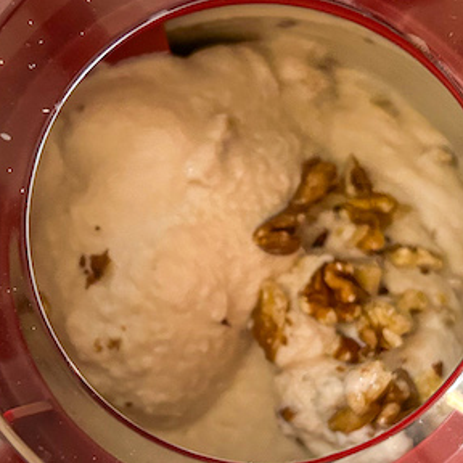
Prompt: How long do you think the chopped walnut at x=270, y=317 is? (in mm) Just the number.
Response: 16

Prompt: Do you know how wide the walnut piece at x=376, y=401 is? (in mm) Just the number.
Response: 13

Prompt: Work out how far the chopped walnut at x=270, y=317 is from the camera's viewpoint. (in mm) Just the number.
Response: 258

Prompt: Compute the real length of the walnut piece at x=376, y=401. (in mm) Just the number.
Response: 20

